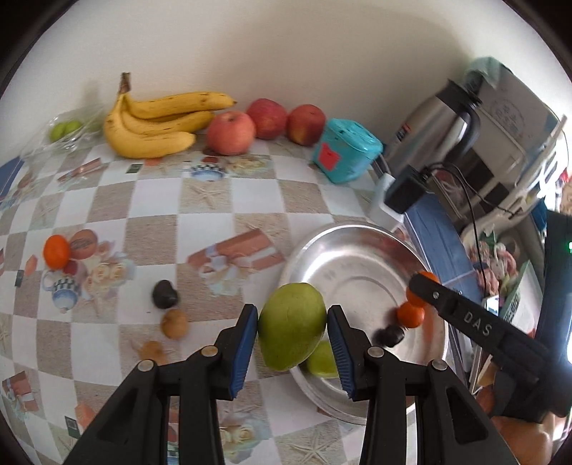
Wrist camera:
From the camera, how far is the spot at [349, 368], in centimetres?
Approximately 7.0 cm.
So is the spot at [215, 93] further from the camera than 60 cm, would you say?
No
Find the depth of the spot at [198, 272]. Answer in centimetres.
Depth: 20.5 cm.
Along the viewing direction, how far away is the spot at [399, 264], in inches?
Maybe 10.9 in.
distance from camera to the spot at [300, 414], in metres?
0.165 m.
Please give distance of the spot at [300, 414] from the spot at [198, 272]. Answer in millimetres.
I get 171 mm.
